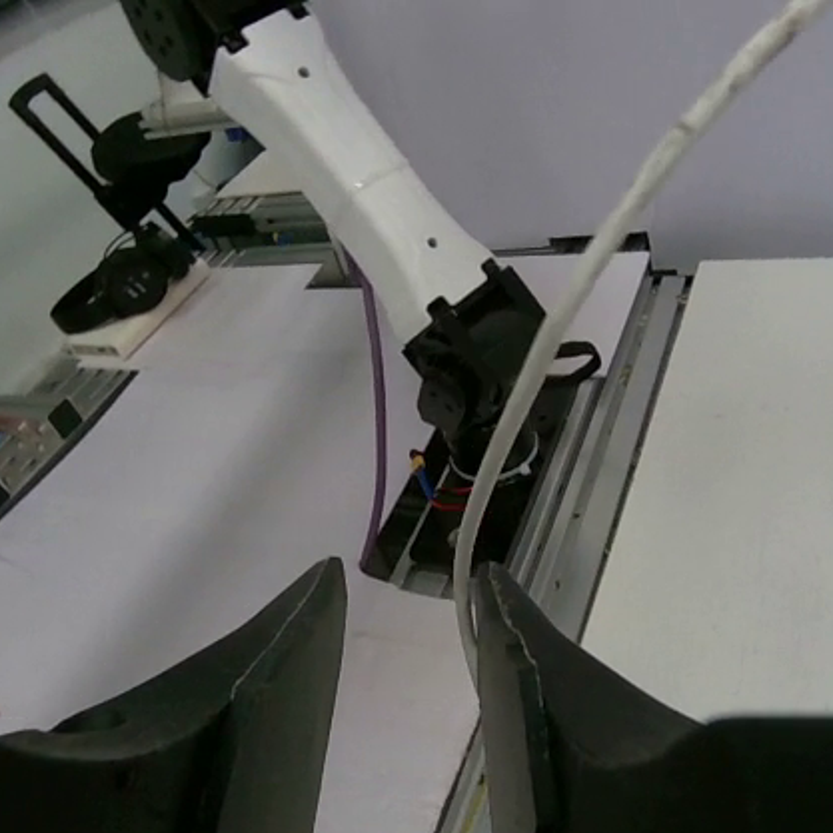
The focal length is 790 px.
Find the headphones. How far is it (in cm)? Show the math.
Position in the image: (132, 278)
Edge pixels: (75, 333), (174, 240)
Size in pixels = sqrt((174 - 75)^2 + (333 - 240)^2) = 136 px
True size: about 15.2 cm
Distance from the camera = focal length * true size / size in pixels = 790 * 15.2 / 136 = 88.3 cm
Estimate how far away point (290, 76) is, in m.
0.45
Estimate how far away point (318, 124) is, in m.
0.45
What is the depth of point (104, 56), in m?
2.50
